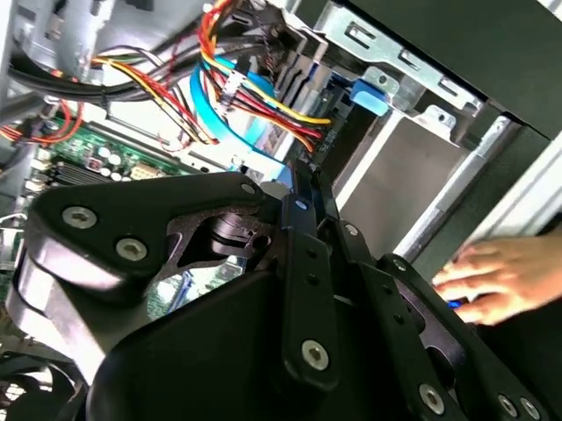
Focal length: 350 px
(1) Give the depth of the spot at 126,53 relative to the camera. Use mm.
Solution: Roughly 252 millimeters.
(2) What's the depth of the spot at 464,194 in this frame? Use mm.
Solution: The spot at 464,194 sits about 168 millimeters away.
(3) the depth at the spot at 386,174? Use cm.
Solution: About 26.2 centimeters from the camera.
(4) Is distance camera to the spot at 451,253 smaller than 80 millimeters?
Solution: no
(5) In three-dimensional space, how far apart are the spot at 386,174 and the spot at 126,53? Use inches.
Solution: That's roughly 8.4 inches.
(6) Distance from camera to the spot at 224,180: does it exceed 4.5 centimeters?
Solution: yes
